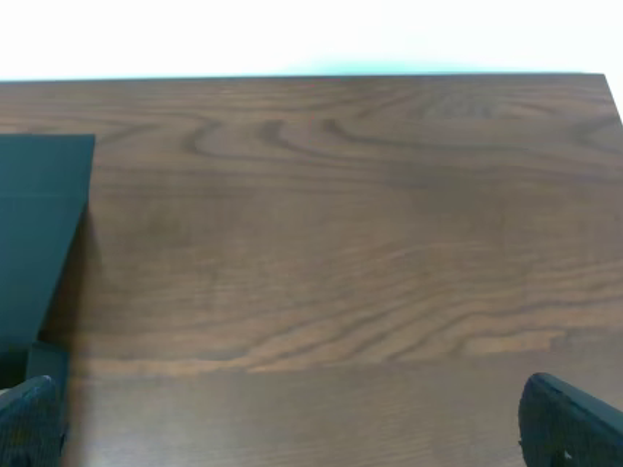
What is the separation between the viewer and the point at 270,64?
59.2 centimetres

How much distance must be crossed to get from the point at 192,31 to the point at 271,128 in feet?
0.46

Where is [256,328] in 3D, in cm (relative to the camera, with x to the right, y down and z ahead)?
(-5.7, 9.7, 48.4)

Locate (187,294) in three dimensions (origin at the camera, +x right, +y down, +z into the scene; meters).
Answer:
(-0.130, 0.064, 0.485)

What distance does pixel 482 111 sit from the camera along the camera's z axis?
2.019 ft

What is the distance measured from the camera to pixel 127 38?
0.53 meters

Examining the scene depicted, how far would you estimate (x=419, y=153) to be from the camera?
22.89 inches

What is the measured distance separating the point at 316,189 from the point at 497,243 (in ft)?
0.71

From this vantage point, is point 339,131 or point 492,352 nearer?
point 492,352

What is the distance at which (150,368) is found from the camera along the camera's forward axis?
1.495 feet

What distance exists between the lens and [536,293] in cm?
53.7

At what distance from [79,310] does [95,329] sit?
0.03 m

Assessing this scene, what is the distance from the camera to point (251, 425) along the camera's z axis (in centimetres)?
45.1

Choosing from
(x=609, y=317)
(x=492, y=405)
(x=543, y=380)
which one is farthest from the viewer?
(x=609, y=317)

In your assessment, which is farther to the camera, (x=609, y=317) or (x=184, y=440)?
(x=609, y=317)

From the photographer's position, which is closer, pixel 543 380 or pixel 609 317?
pixel 543 380

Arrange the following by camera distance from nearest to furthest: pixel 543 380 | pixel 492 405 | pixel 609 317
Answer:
pixel 543 380 < pixel 492 405 < pixel 609 317

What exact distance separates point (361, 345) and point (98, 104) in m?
0.41

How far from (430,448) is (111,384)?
1.041 feet

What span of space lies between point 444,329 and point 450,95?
11.91 inches

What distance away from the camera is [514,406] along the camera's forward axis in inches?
19.27

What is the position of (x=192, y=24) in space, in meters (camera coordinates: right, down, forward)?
(-0.134, -0.236, 0.524)

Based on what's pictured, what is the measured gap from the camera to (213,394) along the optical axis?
45.5 centimetres
